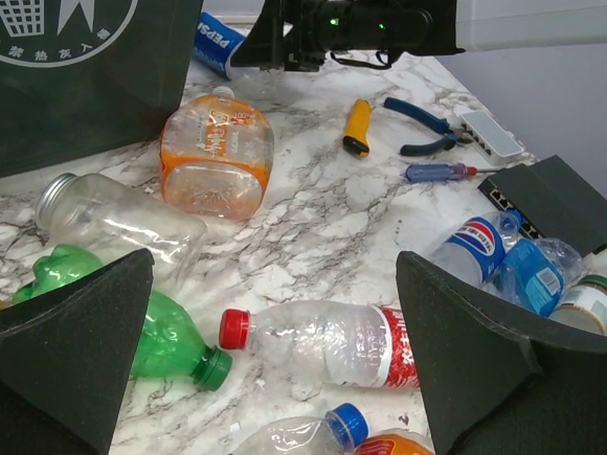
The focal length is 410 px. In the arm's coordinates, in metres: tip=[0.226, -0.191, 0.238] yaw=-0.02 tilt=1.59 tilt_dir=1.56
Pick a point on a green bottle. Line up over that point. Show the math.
Green bottle: at (174, 349)
Where the gripper would land: (197, 418)
Offset right in the picture ≈ -0.028 m
Offset up in the picture ≈ 0.033 m
Picture right, in the arm's axes = (cos(yaw), sin(yaw)) = (cos(-0.02), sin(-0.02)) = (1.000, -0.020)
Picture up, in the arm's axes = (-sin(yaw), cos(yaw)) = (0.020, 1.000)
Move = offset right * picture right + offset up * picture up = -0.028 * (1.000, -0.020) + 0.033 * (0.020, 1.000) = (-0.027, 0.034) m
New position = tip + move = (0.226, -0.191) + (-0.027, 0.034) = (0.199, -0.157) m
Length of the move = sqrt((-0.027)^2 + 0.034^2) = 0.043 m
Already lined up (within 0.02 m)? 0.043 >= 0.02, so no
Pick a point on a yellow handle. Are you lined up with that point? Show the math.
Yellow handle: at (355, 141)
Where the gripper would land: (197, 418)
Offset right in the picture ≈ 0.152 m
Offset up in the picture ≈ 0.342 m
Picture right, in the arm's axes = (cos(yaw), sin(yaw)) = (cos(-0.02), sin(-0.02)) = (1.000, -0.020)
Picture up, in the arm's axes = (-sin(yaw), cos(yaw)) = (0.020, 1.000)
Move = offset right * picture right + offset up * picture up = 0.152 * (1.000, -0.020) + 0.342 * (0.020, 1.000) = (0.159, 0.339) m
New position = tip + move = (0.226, -0.191) + (0.159, 0.339) = (0.385, 0.148) m
Length of the move = sqrt(0.159^2 + 0.339^2) = 0.374 m
Lined up (within 0.02 m)? 0.374 >= 0.02, so no
